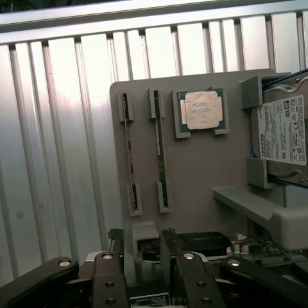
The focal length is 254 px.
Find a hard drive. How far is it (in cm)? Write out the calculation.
Pixel: (293, 131)
Edges: (293, 74), (293, 183)
Size in the image = 183 - 74 = 109 px
Real size ≈ 10.3 cm
Depth = focal length × real size / size in the image = 254 × 10.3 / 109 = 24.0 cm
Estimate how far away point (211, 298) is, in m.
0.078
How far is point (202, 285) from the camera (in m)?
0.087
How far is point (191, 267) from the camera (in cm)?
9.8
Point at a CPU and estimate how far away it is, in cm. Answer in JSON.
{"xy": [202, 111], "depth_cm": 29.7}
